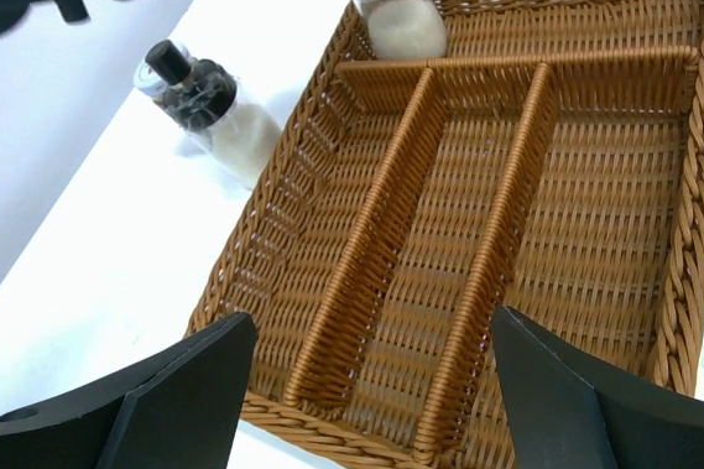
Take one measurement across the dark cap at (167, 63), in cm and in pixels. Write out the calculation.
Real size ≈ 2.3 cm
Opposite edges: (158, 73), (179, 52)
Apparent size = √((179 − 158)² + (73 − 52)²) = 30 px
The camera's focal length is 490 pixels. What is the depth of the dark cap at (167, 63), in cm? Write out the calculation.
Depth = focal length × real size / apparent size = 490 × 2.3 / 30 = 37.6 cm
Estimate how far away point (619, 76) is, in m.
0.301
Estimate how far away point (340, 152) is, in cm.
42.1
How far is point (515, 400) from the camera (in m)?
0.124
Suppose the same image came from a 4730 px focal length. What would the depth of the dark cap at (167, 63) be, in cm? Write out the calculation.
Depth = focal length × real size / apparent size = 4730 × 2.3 / 30 = 362.6 cm
